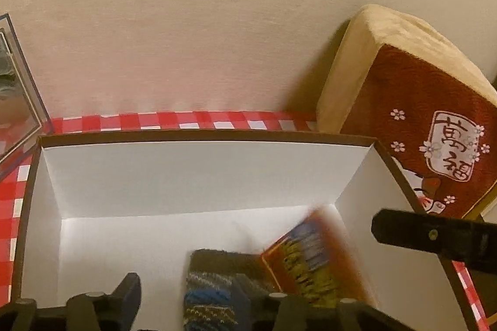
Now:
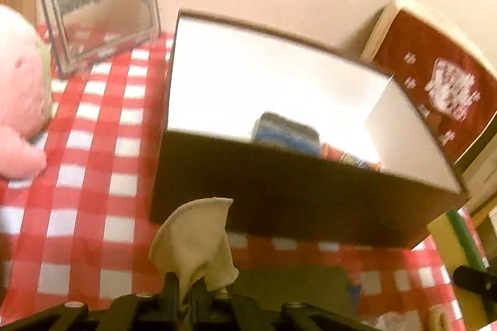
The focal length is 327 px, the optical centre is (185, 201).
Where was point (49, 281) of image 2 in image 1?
out of view
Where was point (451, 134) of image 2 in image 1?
[451, 199]
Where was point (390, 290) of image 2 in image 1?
out of view
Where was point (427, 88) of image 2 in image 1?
[422, 149]
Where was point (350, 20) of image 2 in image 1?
[304, 47]
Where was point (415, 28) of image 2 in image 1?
[407, 76]
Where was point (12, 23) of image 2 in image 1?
out of view
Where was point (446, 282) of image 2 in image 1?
out of view
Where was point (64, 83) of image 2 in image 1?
out of view
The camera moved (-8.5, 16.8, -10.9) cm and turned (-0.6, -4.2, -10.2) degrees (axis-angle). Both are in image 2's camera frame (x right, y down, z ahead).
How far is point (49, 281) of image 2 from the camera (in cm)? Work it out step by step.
In image 1: out of view, so can't triangulate
Depth ~ 25.7 cm
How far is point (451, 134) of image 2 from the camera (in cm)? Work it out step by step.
In image 1: (451, 199)
Lens distortion: too large to triangulate
Depth ~ 40.0 cm
